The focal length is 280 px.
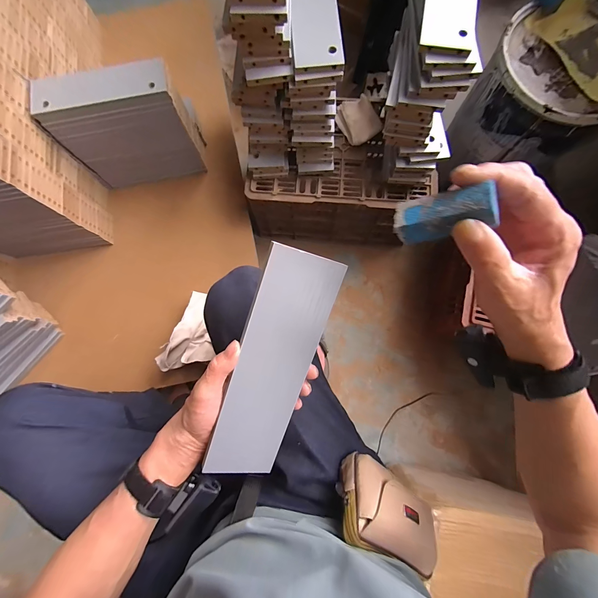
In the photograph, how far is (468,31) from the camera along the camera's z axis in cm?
43.8

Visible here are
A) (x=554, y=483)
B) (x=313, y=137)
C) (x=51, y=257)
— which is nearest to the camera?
(x=554, y=483)

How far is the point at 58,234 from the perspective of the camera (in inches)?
26.12

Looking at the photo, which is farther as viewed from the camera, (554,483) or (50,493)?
(50,493)

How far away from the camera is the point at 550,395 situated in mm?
244

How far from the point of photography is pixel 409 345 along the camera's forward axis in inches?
33.26

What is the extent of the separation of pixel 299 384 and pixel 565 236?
26.2 cm

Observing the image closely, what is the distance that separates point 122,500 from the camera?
30.0 cm

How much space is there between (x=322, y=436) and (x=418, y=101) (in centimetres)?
56.8

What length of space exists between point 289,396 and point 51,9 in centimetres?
102.4

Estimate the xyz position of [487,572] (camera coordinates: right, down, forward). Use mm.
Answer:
(325, 471, 490)

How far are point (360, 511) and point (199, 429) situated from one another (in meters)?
0.210

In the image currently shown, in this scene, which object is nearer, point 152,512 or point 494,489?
point 152,512

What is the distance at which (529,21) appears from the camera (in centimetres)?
56.1

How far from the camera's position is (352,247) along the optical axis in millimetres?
865

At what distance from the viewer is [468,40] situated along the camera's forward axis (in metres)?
0.437

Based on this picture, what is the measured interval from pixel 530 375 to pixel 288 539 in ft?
0.925

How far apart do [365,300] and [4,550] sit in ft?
3.920

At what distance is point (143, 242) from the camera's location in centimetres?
74.4

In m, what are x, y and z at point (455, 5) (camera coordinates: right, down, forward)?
(0.245, -0.460, 0.446)

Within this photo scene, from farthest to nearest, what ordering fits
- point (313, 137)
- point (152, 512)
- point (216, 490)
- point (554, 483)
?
1. point (313, 137)
2. point (216, 490)
3. point (152, 512)
4. point (554, 483)

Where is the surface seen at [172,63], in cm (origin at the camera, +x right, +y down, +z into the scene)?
(-50.3, -93.8, 113.5)

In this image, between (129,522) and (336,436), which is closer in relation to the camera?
(129,522)
